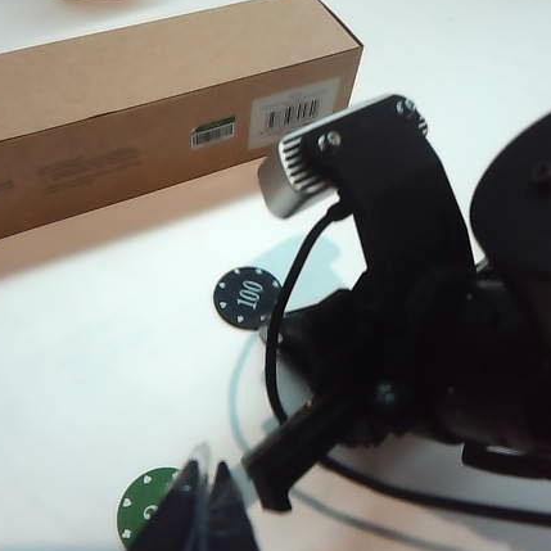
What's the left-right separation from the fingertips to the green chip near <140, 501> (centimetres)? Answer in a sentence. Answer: Lining my fingers up with the green chip near <140, 501> takes a sideways move of 4.4 cm to the left.
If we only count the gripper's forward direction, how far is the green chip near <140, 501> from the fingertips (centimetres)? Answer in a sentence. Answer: Depth-wise, along the approach, the green chip near <140, 501> lies in front of the fingers by 10.4 cm.
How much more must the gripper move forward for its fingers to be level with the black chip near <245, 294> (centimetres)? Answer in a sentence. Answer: The forward distance from the fingertips along the gripper's axis to the black chip near <245, 294> is 20.1 cm.
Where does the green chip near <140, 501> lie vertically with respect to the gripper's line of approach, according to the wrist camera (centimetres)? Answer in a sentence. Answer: The gripper-frame vertical offset from the gripper line to the green chip near <140, 501> comes out to 13.8 cm down.
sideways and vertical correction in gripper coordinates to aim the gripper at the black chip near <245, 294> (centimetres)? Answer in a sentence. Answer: In the gripper frame, pointing the fingers straight at the black chip near <245, 294> calls for a shift of 0.1 cm to the left and 9.5 cm down.
